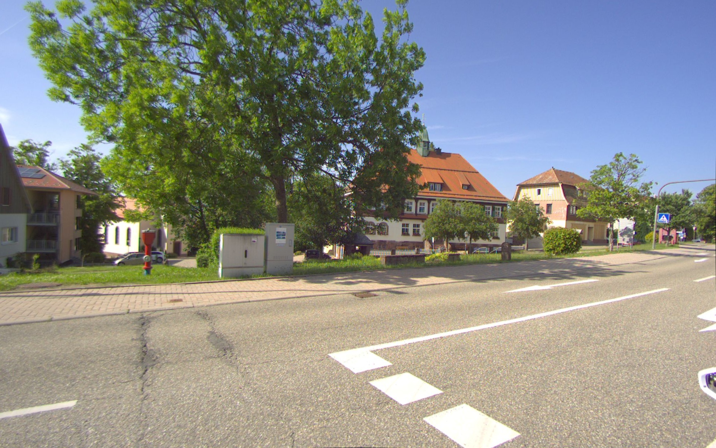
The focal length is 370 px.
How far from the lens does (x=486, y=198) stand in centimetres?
6307

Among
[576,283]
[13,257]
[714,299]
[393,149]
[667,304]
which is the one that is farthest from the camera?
[13,257]

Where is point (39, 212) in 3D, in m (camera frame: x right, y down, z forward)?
(-42.15, -1.78, 48.17)

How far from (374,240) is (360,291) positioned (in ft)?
165

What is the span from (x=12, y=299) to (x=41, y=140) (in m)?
76.9

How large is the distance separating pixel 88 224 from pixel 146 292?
77.0 metres

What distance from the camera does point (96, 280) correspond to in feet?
28.2

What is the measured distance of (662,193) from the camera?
131 ft

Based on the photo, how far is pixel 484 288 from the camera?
8687mm

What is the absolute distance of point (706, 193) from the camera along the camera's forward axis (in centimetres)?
7772

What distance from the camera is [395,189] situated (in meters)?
12.6

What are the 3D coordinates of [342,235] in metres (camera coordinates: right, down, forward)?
(-2.28, 1.03, 45.51)

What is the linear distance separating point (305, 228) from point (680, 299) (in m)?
39.7

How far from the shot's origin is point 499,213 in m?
58.3

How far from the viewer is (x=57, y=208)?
156 feet

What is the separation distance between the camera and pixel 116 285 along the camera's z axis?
7.72 m

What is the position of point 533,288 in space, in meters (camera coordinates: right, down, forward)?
(4.16, 1.41, 8.81)

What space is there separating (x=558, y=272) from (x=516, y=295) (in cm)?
525

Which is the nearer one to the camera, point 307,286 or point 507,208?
point 307,286

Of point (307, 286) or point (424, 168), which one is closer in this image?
point (307, 286)

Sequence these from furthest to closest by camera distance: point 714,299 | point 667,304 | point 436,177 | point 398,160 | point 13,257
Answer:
1. point 436,177
2. point 13,257
3. point 398,160
4. point 714,299
5. point 667,304

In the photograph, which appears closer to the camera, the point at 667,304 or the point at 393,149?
the point at 667,304

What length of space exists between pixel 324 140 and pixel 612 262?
13877mm
